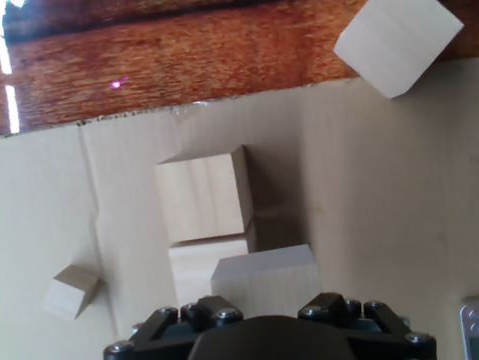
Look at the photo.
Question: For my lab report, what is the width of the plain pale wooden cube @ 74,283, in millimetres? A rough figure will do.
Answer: 36

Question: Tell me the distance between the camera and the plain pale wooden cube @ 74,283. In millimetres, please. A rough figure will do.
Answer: 387

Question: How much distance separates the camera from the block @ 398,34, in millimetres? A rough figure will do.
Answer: 310

